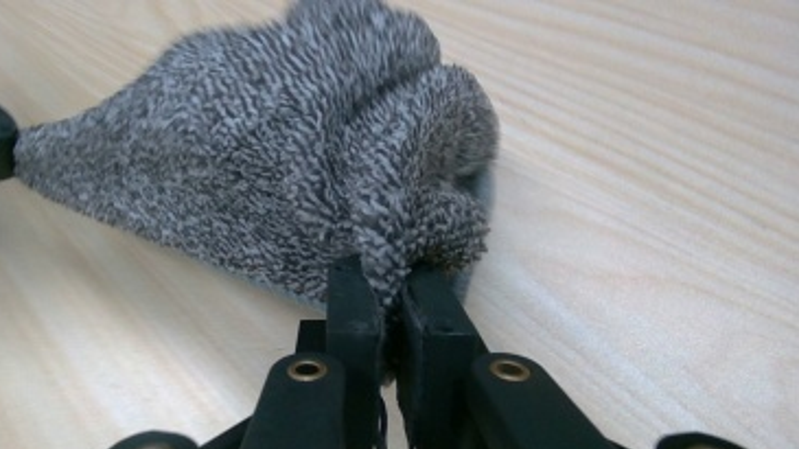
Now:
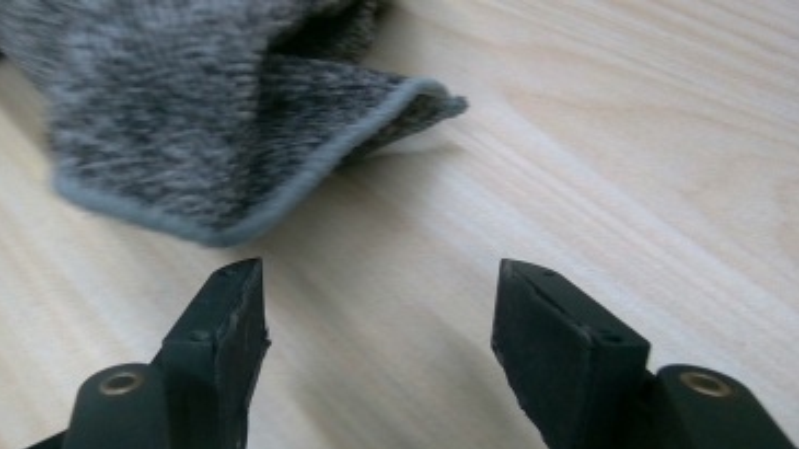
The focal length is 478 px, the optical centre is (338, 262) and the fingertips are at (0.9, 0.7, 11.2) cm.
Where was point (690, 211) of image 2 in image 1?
[693, 386]
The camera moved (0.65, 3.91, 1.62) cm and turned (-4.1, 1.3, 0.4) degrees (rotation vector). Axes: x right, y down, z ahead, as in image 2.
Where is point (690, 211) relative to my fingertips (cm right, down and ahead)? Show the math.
In image 1: (693, 386)
Lens distortion: small
Corrected for the turn = (693, 386) rotated by (4.1, -1.3, -0.4) degrees = (672, 346)
Disparity in y = 346 - 211 = 135 px
Pixels from centre = 346 - 262 = 84 px
Depth = (focal length × move down - pixels from centre × move ahead) / disparity = (478 × 3.91 - 84 × 1.62) / 135 = (1868.98 - 136.08) / 135 = 1732.9 / 135 = 12.8 cm
Right of the camera = (x - centre x) × depth / focal length = (690 - 338) × 12.8 / 478 = 9.4 cm
Down from the camera = (y - centre y) × depth / focal length = (211 - 262) × 12.8 / 478 = -1.4 cm
From the fingertips = (right, down, depth) - fingertips = (9.4, -1.4, 12.8) - (0.9, 0.7, 11.2) = (8.5, -2.1, 1.6) cm
Between the fingers? no
